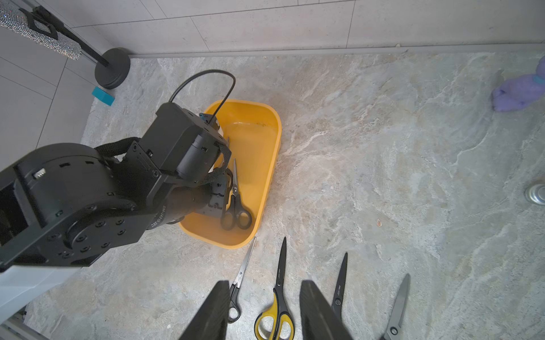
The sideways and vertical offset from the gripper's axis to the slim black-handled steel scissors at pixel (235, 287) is 5.7 centimeters left and 25.2 centimeters down.
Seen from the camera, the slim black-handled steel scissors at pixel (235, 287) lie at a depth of 37.1 centimeters.
